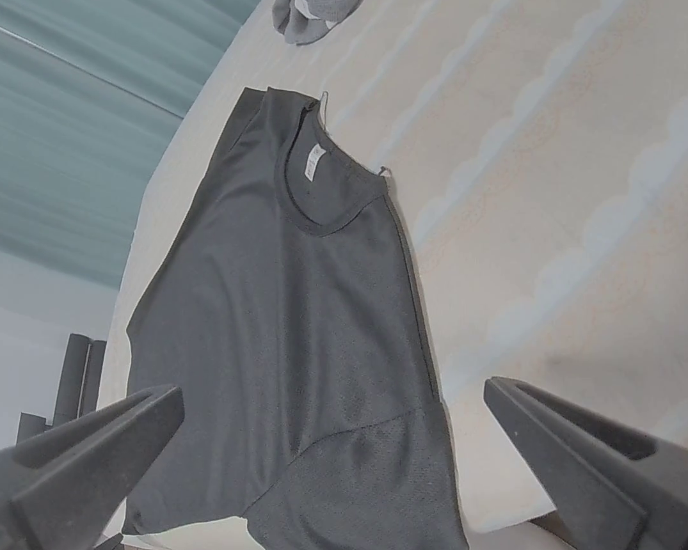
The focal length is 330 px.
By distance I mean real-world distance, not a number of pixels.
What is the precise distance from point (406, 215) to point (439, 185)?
28 millimetres

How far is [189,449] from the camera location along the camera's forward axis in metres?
0.313

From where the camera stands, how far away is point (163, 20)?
3.609 ft

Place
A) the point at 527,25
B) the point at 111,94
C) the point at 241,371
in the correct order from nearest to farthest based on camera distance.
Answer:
the point at 527,25 → the point at 241,371 → the point at 111,94

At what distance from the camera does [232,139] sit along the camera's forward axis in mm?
435

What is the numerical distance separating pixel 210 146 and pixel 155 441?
0.666 meters

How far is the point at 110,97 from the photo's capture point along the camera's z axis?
4.238ft

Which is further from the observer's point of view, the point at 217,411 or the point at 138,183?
the point at 138,183

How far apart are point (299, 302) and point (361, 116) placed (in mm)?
161

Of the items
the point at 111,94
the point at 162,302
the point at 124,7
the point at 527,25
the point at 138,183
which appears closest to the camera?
the point at 527,25

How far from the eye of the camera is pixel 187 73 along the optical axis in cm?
133.7

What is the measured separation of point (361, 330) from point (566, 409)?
129mm

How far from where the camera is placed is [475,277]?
15.8 centimetres

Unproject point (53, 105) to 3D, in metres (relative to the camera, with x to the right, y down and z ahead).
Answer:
(-1.517, -0.825, 1.199)

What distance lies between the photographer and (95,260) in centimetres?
210.9

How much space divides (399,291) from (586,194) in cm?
10.4

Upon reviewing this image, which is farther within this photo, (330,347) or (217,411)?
(217,411)

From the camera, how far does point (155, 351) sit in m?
0.484

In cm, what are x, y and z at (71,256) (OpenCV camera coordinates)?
(-201.2, -6.8, 200.1)

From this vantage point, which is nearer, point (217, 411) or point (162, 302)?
point (217, 411)

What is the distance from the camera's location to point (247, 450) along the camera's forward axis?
239 millimetres

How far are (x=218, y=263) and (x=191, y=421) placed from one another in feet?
0.599

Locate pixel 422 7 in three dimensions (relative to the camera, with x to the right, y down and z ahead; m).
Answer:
(0.074, -0.236, 0.234)
